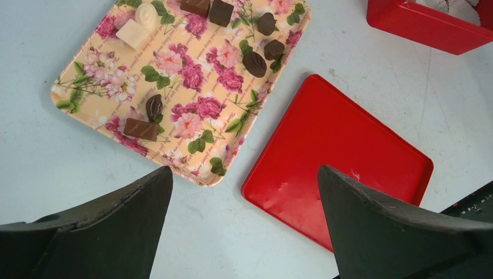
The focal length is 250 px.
Estimate the chocolates's real width, not how big it looks in the image. In m, please. Tell me briefly.

The chocolates are roughly 0.025 m across.

What is the depth value of the floral tray? In m, please. Use a full sentence.

The estimated depth of the floral tray from the camera is 0.282 m.

Calculate the distance from the chocolates at (254, 64) to the red lid at (337, 157). In m, please. Use a full sentence.

Between the chocolates and the red lid, the distance is 0.174 m.

